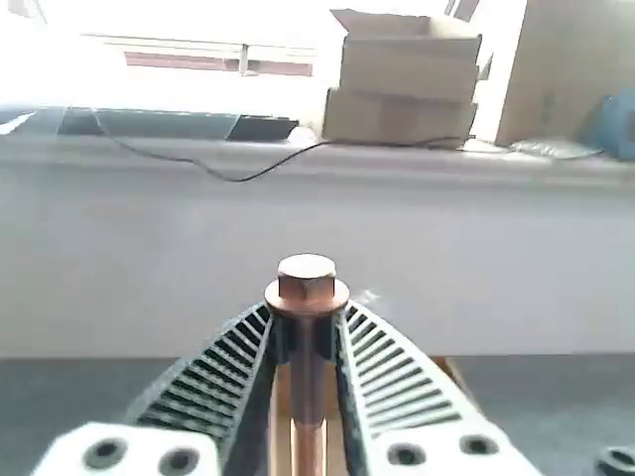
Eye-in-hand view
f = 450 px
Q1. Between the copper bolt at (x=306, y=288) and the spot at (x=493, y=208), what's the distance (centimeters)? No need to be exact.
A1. 46 cm or so.

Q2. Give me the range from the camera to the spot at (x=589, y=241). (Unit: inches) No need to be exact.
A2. The camera is 22 in from the spot at (x=589, y=241).

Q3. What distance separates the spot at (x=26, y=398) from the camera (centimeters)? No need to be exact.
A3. Estimated at 41 cm.

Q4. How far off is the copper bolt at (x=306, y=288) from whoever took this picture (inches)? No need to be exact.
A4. Close to 4 in.

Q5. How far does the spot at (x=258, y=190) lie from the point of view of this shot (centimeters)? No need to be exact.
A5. The depth is 47 cm.

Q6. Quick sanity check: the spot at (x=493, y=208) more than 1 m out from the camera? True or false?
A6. False

